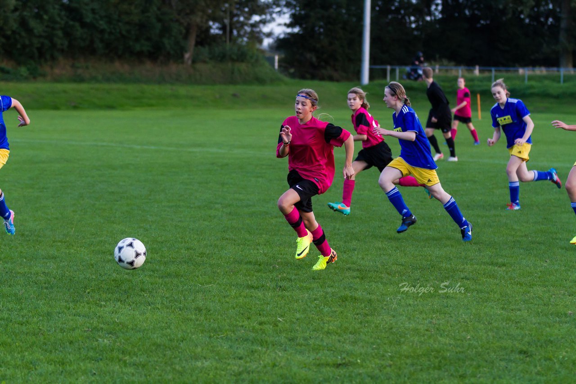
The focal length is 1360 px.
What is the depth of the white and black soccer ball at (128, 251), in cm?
1166.4
